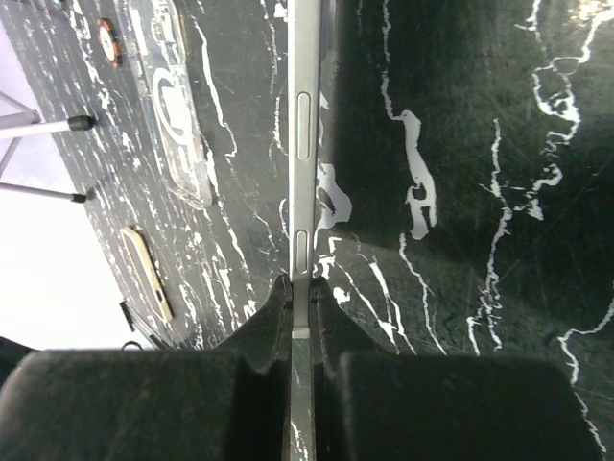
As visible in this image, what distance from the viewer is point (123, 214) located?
22.31 inches

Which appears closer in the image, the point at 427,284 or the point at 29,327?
the point at 427,284

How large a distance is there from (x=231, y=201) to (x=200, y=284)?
169 millimetres

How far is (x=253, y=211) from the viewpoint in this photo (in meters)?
0.255

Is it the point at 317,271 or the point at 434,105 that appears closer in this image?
the point at 434,105

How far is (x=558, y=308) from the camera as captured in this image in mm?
123

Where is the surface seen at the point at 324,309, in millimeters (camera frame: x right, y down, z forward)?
(5, 22, 110)

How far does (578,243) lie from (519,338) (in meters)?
0.046

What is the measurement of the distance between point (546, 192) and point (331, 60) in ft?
0.313

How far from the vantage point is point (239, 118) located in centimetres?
22.3

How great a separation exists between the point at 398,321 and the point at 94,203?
71.4 cm

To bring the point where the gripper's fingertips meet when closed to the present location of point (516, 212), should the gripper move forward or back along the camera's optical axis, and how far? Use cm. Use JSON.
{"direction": "back", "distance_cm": 2.8}

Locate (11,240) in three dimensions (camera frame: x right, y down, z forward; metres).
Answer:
(-0.650, 0.014, 0.818)

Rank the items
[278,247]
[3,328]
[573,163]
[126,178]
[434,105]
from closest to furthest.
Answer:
1. [573,163]
2. [434,105]
3. [278,247]
4. [126,178]
5. [3,328]

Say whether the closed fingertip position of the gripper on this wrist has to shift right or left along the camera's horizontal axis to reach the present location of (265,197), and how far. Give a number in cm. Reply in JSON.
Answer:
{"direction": "left", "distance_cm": 2.5}

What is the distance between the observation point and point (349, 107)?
156 millimetres

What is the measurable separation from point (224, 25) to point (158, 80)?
11.1 centimetres

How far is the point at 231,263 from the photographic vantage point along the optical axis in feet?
1.051

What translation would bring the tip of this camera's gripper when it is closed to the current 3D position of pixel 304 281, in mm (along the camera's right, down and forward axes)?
(0, -3, -15)

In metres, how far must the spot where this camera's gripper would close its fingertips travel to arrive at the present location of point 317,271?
0.075

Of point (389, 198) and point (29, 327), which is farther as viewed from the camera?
point (29, 327)

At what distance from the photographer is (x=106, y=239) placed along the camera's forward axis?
78.9 centimetres

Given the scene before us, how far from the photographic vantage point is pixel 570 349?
12.5 centimetres

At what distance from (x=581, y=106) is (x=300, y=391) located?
28.2 cm

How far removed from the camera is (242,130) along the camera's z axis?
0.741 feet

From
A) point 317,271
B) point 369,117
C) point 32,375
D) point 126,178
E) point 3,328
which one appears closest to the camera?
point 32,375

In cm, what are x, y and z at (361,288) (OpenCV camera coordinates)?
(2.8, 2.9, 19.9)
